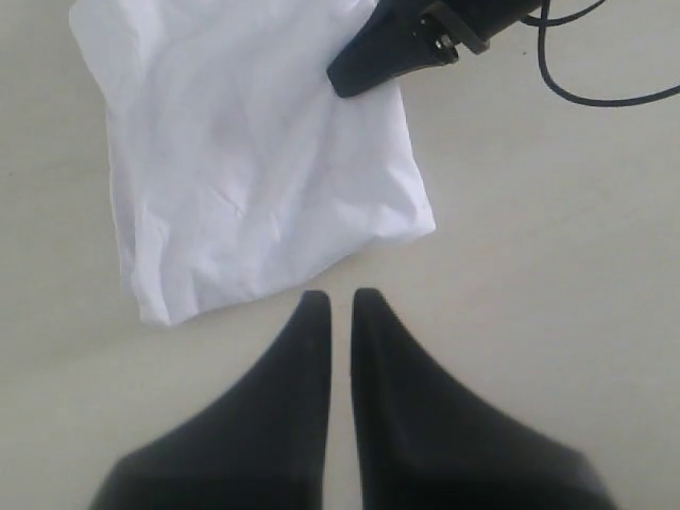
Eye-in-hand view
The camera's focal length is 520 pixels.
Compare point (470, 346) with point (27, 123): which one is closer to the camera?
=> point (470, 346)
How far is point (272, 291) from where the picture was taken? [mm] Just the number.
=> 377
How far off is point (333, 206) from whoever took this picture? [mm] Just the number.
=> 379
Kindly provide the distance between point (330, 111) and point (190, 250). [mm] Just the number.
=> 145
